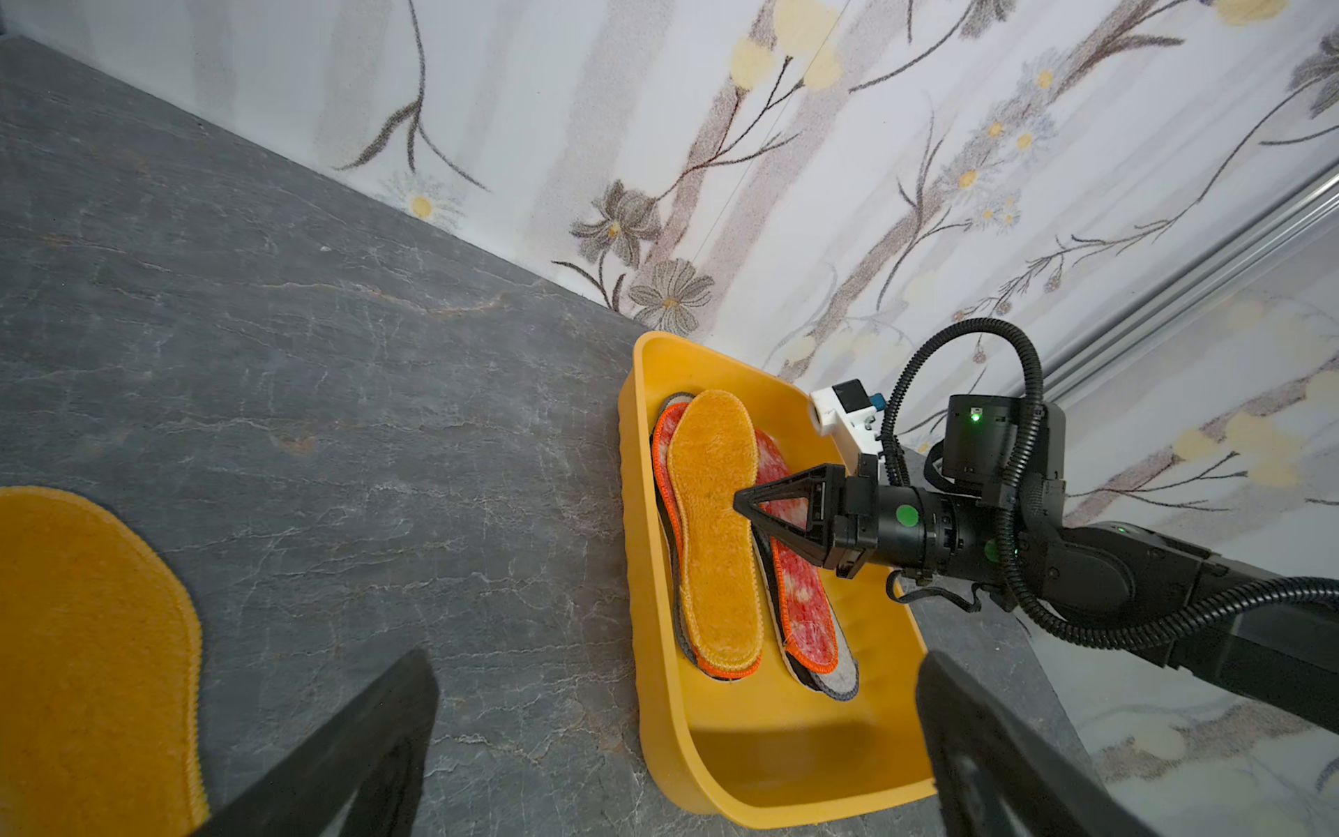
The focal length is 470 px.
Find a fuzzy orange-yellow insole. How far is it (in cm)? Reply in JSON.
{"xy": [713, 448], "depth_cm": 40.3}
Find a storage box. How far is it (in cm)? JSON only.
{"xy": [764, 754], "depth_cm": 31.5}
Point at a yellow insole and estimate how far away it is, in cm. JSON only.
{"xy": [132, 725], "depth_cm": 18.4}
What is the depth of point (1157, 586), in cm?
24.0
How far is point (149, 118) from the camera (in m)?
0.360
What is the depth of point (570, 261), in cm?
54.3
